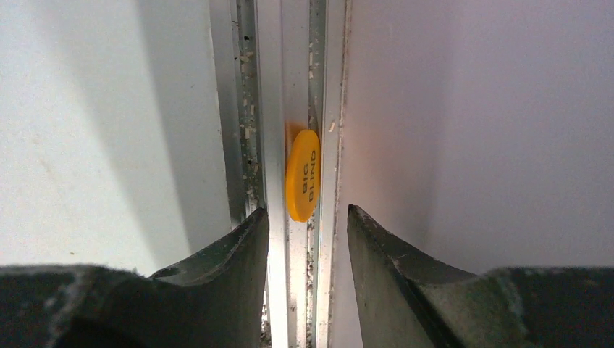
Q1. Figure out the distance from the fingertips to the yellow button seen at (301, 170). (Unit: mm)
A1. It measures 20 mm.

